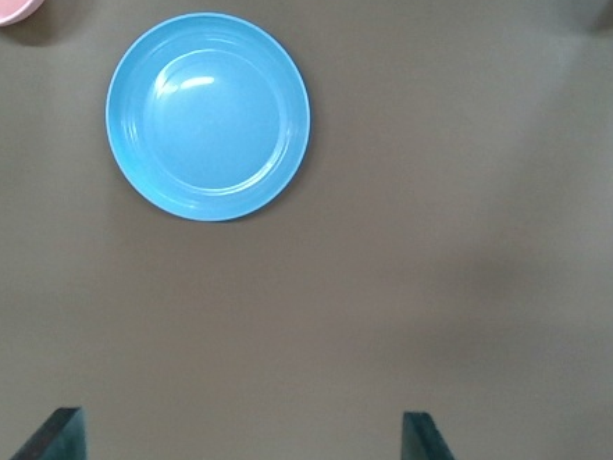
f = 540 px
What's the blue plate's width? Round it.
Approximately 20 cm.
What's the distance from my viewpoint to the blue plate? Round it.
54 cm.
